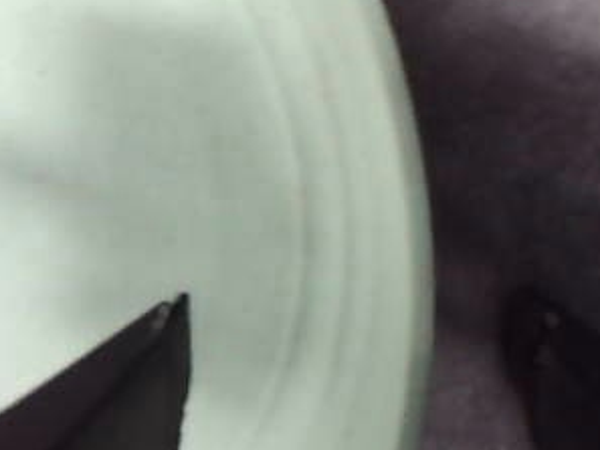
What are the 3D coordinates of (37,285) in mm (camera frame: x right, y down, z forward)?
(-45, 10, 163)

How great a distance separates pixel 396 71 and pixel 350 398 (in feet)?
0.16

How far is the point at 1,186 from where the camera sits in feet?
0.52

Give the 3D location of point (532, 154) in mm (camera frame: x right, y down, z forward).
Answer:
(33, -10, 130)

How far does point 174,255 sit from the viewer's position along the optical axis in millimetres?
149

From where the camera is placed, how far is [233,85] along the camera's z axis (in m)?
0.13

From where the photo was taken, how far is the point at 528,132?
12.9cm

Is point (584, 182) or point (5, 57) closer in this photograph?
point (584, 182)

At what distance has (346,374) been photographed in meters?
0.14

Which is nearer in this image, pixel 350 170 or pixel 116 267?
pixel 350 170

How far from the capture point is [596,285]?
13.1cm

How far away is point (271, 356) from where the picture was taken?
145 millimetres

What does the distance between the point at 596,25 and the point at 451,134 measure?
2.6 cm

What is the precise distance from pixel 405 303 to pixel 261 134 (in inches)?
1.27

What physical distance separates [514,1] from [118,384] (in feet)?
0.24

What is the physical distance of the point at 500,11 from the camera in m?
0.13

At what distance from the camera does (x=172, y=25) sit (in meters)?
0.14

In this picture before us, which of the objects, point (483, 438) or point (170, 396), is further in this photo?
point (483, 438)

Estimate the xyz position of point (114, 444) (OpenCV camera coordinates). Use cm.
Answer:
(-2.0, 2.4, 10.4)

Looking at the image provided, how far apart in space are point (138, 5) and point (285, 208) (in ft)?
0.12

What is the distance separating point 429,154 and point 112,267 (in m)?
0.06
